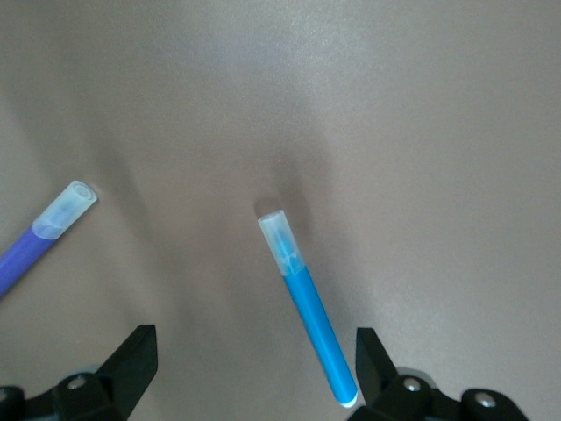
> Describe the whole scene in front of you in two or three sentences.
Two markers with translucent caps lie on a plain greyish-beige surface, a bright blue one near the middle and a purple-blue one cut off by the left edge. Two black gripper fingers reach in from the bottom corners, and soft shadows fall across the surface.
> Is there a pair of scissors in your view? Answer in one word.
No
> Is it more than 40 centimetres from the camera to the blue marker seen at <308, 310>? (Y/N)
N.
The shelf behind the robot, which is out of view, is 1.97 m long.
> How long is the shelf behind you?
The shelf behind me is 1.97 m long.
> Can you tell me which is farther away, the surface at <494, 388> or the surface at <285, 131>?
The surface at <494, 388>.
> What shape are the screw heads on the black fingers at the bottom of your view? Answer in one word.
Round
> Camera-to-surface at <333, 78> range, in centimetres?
Approximately 18.0 centimetres.
